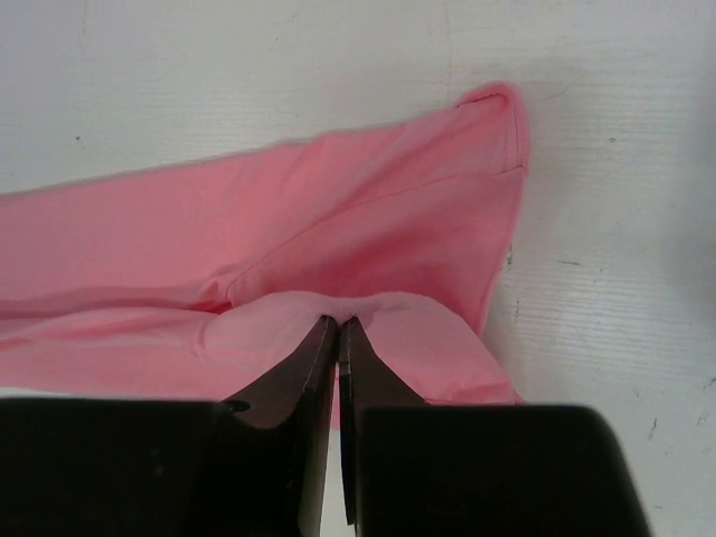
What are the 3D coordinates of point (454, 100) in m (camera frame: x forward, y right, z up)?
(0.232, 0.051, 0.093)

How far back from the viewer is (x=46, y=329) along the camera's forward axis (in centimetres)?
39.5

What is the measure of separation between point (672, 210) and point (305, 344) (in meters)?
0.20

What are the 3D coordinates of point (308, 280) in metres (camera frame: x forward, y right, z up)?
(0.295, -0.034, -0.003)

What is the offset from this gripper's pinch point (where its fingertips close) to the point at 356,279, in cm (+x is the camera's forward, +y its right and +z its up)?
(13.4, 0.5, 1.4)

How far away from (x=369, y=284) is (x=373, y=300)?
1.0cm

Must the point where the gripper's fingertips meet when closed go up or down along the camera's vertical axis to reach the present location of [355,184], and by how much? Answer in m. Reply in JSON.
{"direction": "up", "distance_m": 0.071}

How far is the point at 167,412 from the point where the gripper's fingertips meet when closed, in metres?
0.12

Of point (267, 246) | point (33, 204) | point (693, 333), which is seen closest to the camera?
point (693, 333)

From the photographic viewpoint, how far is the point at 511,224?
237 mm

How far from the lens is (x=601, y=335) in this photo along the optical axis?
24.5cm

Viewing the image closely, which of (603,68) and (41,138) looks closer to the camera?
(603,68)

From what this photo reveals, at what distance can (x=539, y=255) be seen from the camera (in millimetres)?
242

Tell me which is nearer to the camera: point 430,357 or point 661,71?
point 661,71

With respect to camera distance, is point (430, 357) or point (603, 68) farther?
point (430, 357)

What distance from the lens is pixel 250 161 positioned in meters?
0.28

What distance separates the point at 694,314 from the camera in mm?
226

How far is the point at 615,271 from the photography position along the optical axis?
232 millimetres

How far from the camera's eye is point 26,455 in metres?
0.03

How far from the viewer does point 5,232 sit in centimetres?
38.7

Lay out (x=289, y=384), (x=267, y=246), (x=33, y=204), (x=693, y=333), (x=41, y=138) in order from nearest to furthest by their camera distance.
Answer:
(x=289, y=384)
(x=693, y=333)
(x=267, y=246)
(x=41, y=138)
(x=33, y=204)

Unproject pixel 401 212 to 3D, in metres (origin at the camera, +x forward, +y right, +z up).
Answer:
(0.255, 0.025, 0.037)

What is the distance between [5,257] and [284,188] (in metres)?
0.30

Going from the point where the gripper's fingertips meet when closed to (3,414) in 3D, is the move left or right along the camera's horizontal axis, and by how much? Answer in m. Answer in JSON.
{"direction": "left", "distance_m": 0.022}

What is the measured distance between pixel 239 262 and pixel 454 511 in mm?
296

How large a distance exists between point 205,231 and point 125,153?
0.270ft
